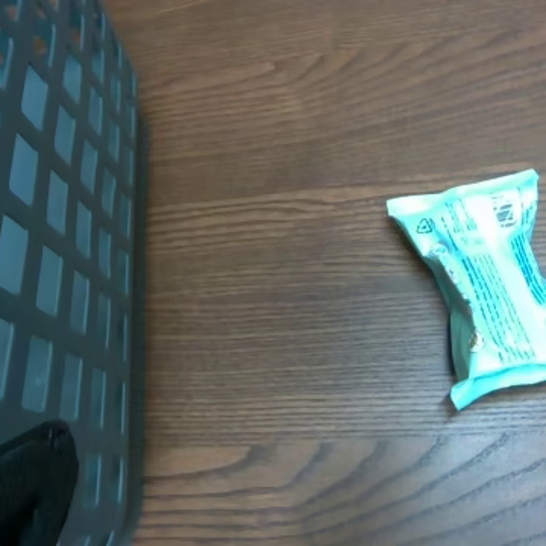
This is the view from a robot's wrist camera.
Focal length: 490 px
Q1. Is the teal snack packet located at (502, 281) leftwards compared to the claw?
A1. no

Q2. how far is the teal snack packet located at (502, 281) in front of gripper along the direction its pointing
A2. I'd say 0.154 m.

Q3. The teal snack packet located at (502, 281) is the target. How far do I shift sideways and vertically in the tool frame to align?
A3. It's 0.091 m right and 0.042 m down.

